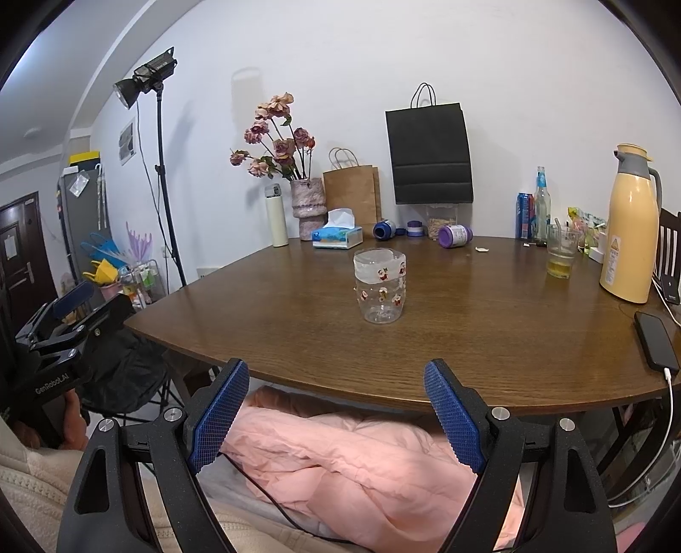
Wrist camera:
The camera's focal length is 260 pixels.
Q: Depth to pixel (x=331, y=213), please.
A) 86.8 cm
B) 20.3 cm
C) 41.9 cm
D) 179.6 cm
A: A)
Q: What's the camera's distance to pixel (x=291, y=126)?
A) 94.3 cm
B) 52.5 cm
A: A)
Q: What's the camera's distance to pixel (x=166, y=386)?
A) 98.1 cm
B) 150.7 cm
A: A)
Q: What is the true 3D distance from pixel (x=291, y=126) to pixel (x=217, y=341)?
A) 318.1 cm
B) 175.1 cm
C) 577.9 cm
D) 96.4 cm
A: D)
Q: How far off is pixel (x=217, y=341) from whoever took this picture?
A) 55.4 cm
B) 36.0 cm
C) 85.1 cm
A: B)
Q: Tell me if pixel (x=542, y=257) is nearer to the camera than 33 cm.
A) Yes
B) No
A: B)
